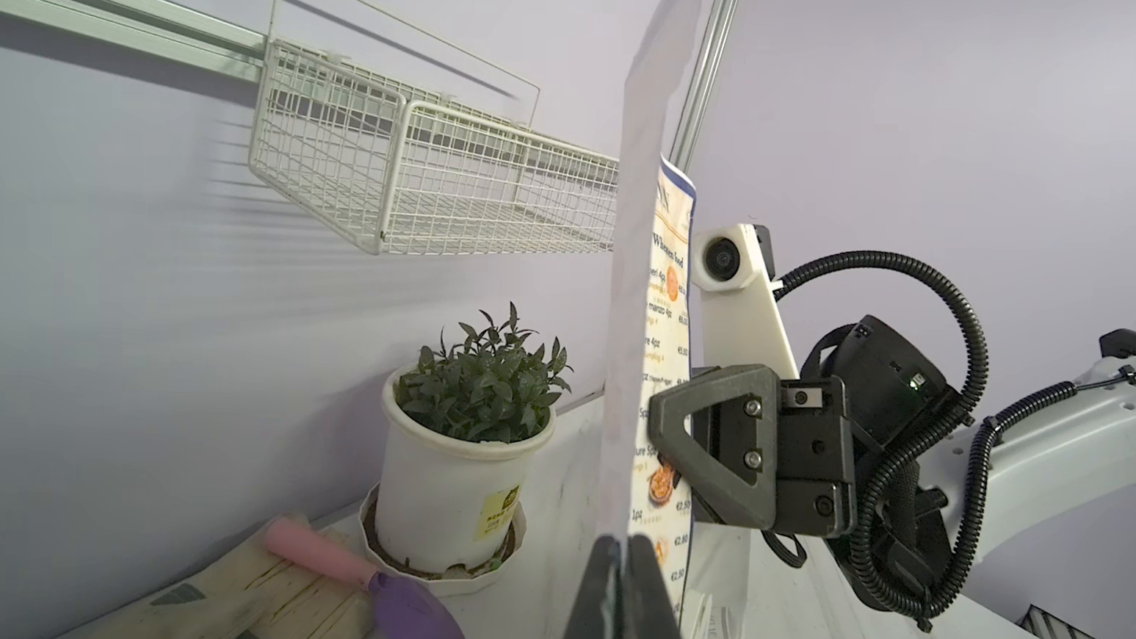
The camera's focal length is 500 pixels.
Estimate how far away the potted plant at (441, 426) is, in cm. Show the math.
True span ~ 14.3 cm
Endpoints: (382, 399), (529, 468)
Apparent span = sqrt((529 - 382)**2 + (468 - 399)**2) = 162 px
Depth = focal length * true span / apparent span = 500 * 14.3 / 162 = 44.1 cm
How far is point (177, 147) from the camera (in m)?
0.32
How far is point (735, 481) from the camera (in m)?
0.20
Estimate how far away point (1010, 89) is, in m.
0.70
